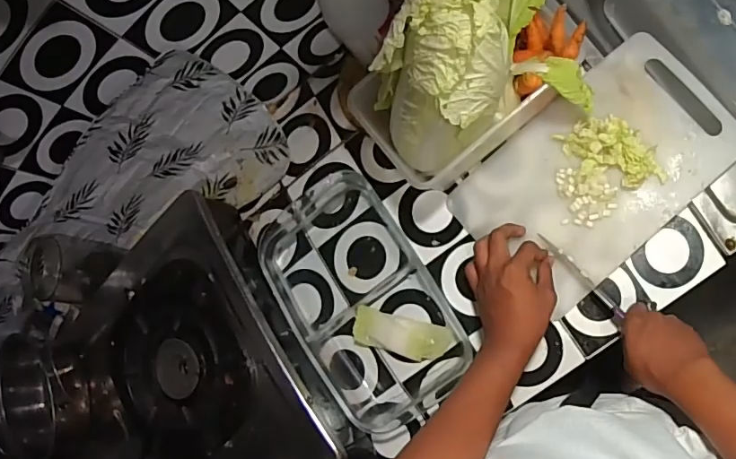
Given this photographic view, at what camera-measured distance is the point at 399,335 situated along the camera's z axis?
25.45 inches

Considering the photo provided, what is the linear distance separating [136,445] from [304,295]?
305 millimetres

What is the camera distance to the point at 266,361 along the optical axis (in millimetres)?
588

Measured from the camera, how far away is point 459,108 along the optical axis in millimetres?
494

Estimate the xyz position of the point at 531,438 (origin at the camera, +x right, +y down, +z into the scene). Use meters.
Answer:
(0.128, 0.170, 0.412)

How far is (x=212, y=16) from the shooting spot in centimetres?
56.8

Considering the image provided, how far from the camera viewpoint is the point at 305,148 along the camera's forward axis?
0.743 m

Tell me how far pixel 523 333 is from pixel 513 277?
0.185 feet

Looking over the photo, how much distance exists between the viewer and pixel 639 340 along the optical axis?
1.616ft

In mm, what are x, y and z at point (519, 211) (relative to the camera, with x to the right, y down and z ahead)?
(173, -22, 620)

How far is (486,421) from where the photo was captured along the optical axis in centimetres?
45.8

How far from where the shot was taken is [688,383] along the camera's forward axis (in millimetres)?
421

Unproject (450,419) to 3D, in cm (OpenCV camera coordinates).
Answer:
(6.7, 16.2, 45.4)

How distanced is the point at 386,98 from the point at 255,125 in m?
0.236

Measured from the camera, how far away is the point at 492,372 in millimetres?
489
